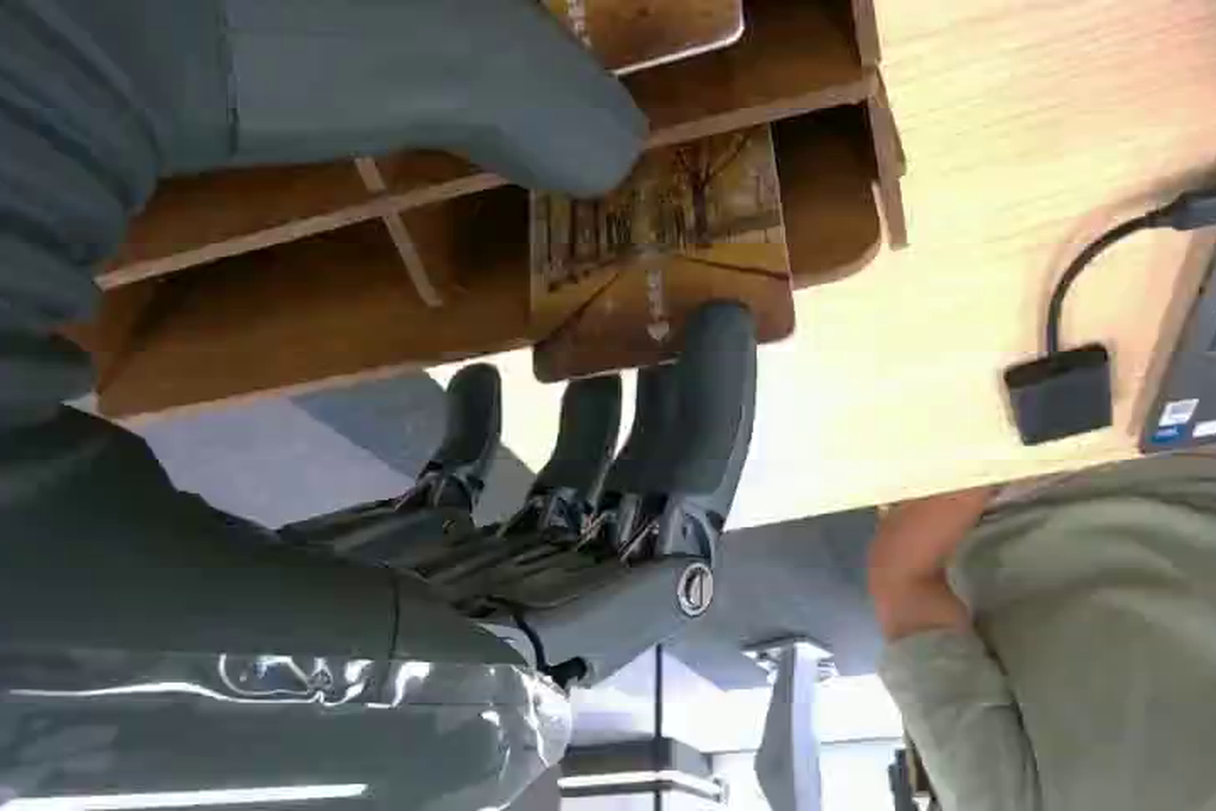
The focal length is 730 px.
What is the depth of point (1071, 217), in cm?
30.7
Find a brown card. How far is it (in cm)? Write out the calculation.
Location: (656, 249)
Edges: (531, 279), (783, 230)
Size in the image = √((783 - 531)² + (279 - 230)²) = 257 px
True size ≈ 5.3 cm
Distance from the camera = focal length × true size / size in the image = 730 × 5.3 / 257 = 15.1 cm
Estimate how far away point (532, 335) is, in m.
0.15
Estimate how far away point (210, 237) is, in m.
0.15
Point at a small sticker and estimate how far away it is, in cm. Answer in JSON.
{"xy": [1179, 409], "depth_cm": 41.6}
